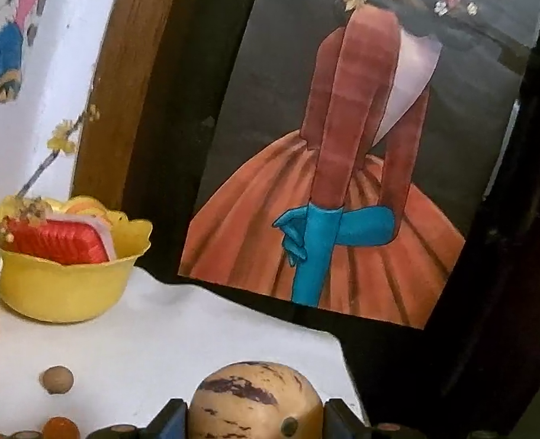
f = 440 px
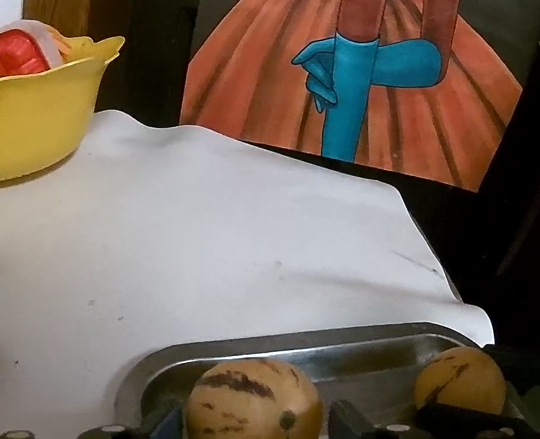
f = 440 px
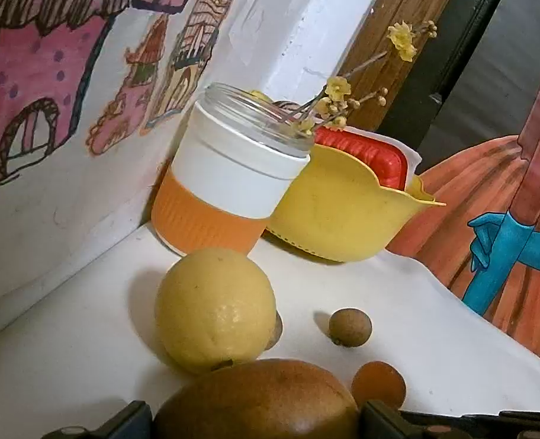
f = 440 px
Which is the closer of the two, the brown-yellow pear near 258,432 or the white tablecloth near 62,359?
The brown-yellow pear.
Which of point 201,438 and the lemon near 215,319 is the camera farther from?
The lemon near 215,319.
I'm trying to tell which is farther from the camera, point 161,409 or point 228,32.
Point 228,32.
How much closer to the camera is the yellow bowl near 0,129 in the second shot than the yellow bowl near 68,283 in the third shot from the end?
15.3 cm.
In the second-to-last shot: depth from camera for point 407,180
81.3 cm.
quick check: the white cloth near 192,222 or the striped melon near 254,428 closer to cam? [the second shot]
The striped melon.
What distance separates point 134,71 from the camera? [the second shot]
64.8 cm.
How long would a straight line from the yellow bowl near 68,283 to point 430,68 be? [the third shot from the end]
77.3 cm.
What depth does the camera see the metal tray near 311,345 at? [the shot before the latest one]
21.0 cm.
